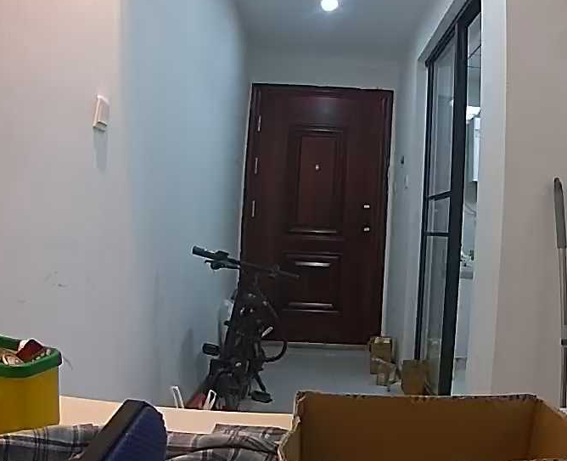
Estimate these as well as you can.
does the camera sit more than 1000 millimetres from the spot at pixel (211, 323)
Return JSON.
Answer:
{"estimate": true}
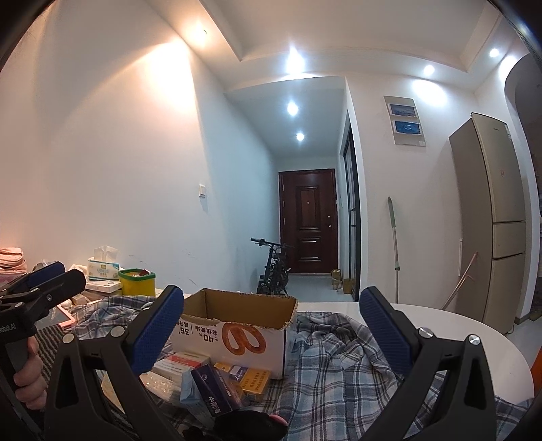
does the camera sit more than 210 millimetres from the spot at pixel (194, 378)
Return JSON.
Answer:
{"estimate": false}
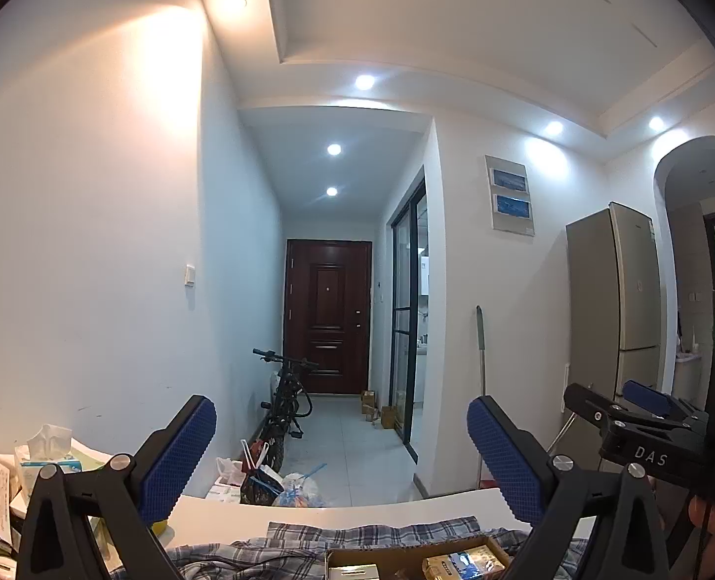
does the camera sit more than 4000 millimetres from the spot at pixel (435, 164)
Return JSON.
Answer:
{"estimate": false}
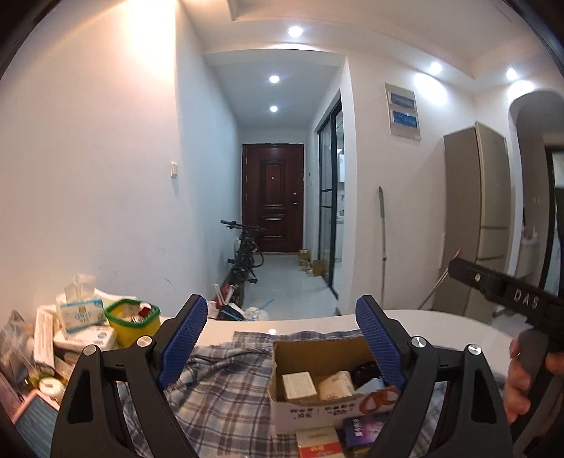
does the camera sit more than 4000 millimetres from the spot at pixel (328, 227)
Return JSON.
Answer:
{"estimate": false}
